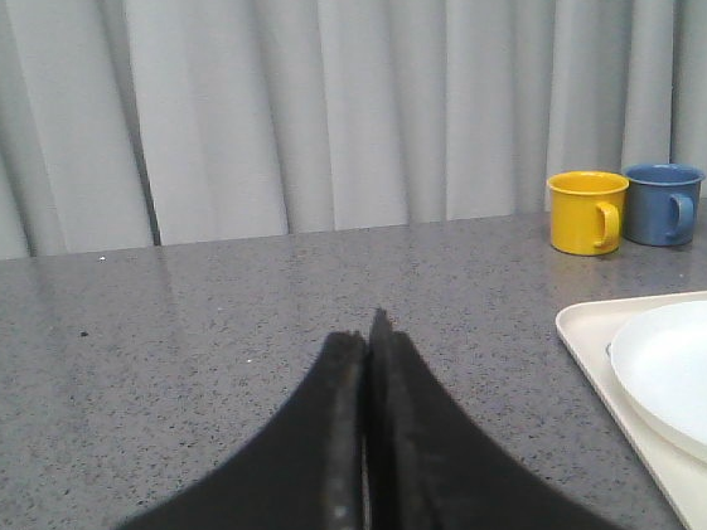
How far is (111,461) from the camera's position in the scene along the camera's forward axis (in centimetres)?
39.8

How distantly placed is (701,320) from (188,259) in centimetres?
51.1

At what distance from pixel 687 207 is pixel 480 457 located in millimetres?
604

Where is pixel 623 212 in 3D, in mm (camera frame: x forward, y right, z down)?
(612, 269, -53)

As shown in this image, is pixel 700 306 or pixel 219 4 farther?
pixel 219 4

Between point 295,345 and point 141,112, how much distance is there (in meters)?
0.352

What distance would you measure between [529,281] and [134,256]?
450mm

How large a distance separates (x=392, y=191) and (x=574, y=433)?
41.6cm

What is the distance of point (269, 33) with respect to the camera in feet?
2.235

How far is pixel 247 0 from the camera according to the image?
25.93 inches

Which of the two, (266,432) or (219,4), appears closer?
(266,432)

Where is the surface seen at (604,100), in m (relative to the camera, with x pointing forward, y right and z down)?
(0.713, 0.294, -0.194)

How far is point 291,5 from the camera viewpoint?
2.194 ft

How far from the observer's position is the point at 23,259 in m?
0.752

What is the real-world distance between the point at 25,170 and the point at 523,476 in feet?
2.580

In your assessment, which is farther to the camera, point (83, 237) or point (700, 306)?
point (83, 237)

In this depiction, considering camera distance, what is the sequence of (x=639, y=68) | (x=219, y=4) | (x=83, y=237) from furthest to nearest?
(x=83, y=237) > (x=639, y=68) > (x=219, y=4)

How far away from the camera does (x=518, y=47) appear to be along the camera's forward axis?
0.692 meters

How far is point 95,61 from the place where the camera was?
0.670 metres

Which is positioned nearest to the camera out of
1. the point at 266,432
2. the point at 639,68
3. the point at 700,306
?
the point at 266,432

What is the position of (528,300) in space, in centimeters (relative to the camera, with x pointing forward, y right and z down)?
(54.6, 15.5, 3.1)

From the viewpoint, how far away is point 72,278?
68.3 cm

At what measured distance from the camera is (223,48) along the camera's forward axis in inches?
26.20
